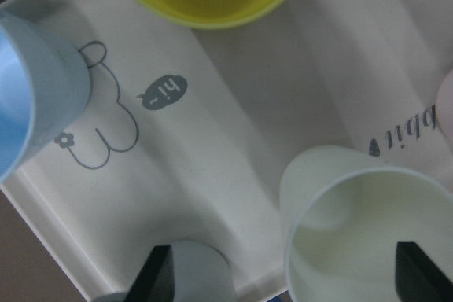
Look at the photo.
Q1. Estimate how far from the lens the blue cup at (x=44, y=74) is.
A1. 13.4 centimetres

Q2. Does reaching the blue cup at (x=44, y=74) mean moving the hand left or right?
A2. left

Q3. In the gripper's frame, where vertically is the blue cup at (x=44, y=74) compared with the gripper's line of pointing?
A3. 7.7 centimetres up

